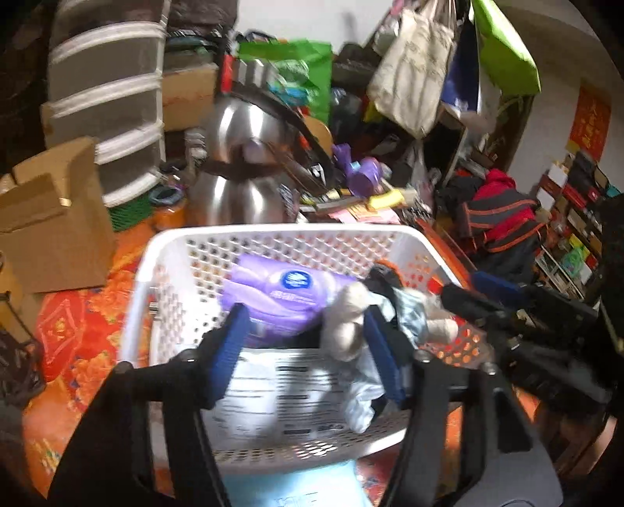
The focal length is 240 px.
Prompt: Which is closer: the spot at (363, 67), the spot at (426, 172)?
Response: spot at (426, 172)

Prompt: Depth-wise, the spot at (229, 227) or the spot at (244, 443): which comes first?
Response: spot at (244, 443)

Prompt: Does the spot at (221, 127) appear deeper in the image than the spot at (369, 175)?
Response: No

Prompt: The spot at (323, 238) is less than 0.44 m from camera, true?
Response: Yes

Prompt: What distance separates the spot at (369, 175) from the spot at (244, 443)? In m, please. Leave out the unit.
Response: 0.504

